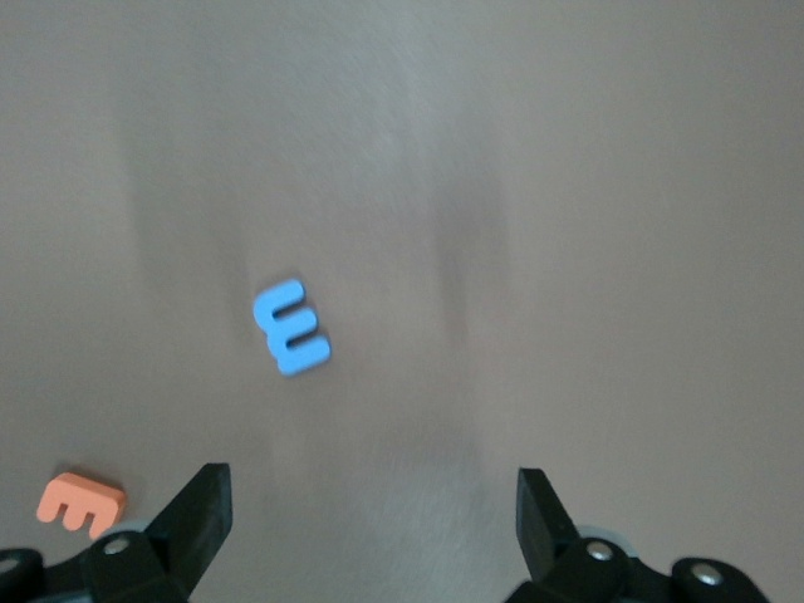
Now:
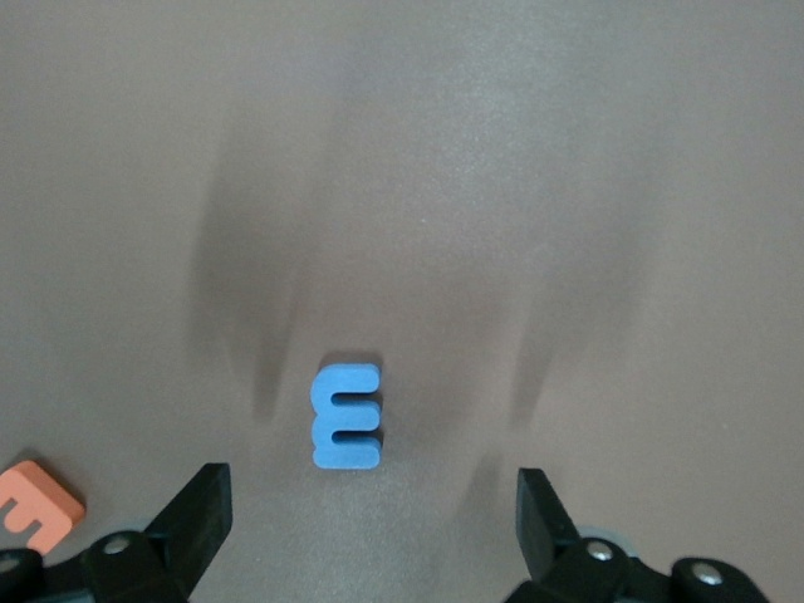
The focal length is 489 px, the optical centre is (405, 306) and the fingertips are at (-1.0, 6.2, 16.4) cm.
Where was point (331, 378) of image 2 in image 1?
[268, 300]
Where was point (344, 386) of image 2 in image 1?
[281, 302]
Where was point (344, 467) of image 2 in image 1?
[305, 368]
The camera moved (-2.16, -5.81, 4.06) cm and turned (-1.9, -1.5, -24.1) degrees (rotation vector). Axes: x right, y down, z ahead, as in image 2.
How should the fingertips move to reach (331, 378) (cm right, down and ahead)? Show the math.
Match in image 1: (268, 300)
Lens distortion: small
With the camera's turn undone = (268, 300) rotated by (1.9, 1.5, 24.1) degrees = (299, 232)
Parallax in y = 232 − 378 = -146 px
Pixels from centre = 232 − 306 = -74 px
Depth = (focal length × move down − pixels from centre × move ahead) ÷ parallax = (489 × (-5.81) − (-74) × 4.06) ÷ (-146) = (-2841.09 − (-300.44)) ÷ (-146) = -2540.65 ÷ (-146) = 17.4 cm
Right of the camera = (x − centre x) × depth ÷ focal length = (331 − 405) × 17.4 ÷ 489 = -2.6 cm
Down from the camera = (y − centre y) × depth ÷ focal length = (378 − 306) × 17.4 ÷ 489 = 2.6 cm
From the fingertips = (right, down, depth) − fingertips = (-2.6, 2.6, 17.4) − (-1.0, 6.2, 16.4) = (-1.6, -3.6, 1.0) cm
If I closed now, would that point be between the fingertips? no
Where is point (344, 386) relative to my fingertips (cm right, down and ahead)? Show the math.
Match in image 1: (281, 302)
Lens distortion: small
With the camera's turn undone = (281, 302) rotated by (1.9, 1.5, 24.1) degrees = (310, 239)
Parallax in y = 239 − 386 = -147 px
Pixels from centre = 239 − 306 = -67 px
Depth = (focal length × move down − pixels from centre × move ahead) ÷ parallax = (489 × (-5.81) − (-67) × 4.06) ÷ (-147) = (-2841.09 − (-272.02)) ÷ (-147) = -2569.07 ÷ (-147) = 17.5 cm
Right of the camera = (x − centre x) × depth ÷ focal length = (344 − 405) × 17.5 ÷ 489 = -2.2 cm
Down from the camera = (y − centre y) × depth ÷ focal length = (386 − 306) × 17.5 ÷ 489 = 2.9 cm
From the fingertips = (right, down, depth) − fingertips = (-2.2, 2.9, 17.5) − (-1.0, 6.2, 16.4) = (-1.2, -3.3, 1.1) cm
If I closed now, would that point be between the fingertips? no
